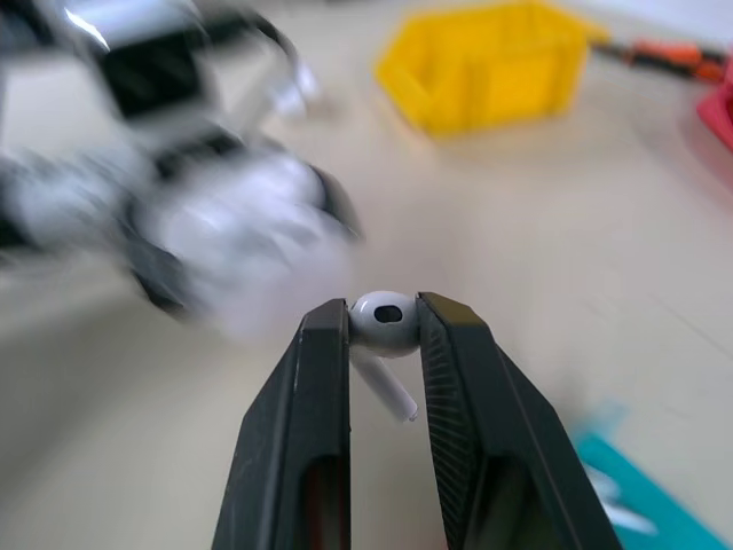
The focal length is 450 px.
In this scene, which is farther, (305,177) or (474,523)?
(305,177)

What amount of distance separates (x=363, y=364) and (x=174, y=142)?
0.523 ft

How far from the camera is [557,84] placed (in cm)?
42.6

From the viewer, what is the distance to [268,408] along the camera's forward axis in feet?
0.21

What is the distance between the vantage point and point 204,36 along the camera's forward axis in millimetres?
193

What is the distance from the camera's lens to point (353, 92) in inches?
19.45

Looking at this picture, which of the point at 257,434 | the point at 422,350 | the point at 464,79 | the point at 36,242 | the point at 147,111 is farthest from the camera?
the point at 464,79

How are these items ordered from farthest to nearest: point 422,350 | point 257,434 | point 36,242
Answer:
point 36,242, point 422,350, point 257,434

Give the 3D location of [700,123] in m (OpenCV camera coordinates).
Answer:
(0.304, -0.136, 0.399)

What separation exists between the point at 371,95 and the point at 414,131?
92 millimetres

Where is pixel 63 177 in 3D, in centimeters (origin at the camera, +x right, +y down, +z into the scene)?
(-16.6, -5.6, 25.2)

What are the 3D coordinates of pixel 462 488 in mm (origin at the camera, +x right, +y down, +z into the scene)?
(15, 30, 64)

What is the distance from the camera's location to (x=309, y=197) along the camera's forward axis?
0.495 feet

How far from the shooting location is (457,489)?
0.07 meters

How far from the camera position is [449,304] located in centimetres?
9.2

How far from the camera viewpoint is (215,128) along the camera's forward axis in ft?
0.71

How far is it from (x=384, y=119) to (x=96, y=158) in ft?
0.90

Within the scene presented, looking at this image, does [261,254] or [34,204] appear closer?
[261,254]

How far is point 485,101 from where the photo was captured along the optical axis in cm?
41.4

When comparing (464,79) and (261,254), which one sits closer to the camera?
(261,254)

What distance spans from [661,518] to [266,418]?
0.20 metres

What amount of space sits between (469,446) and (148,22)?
0.20 metres
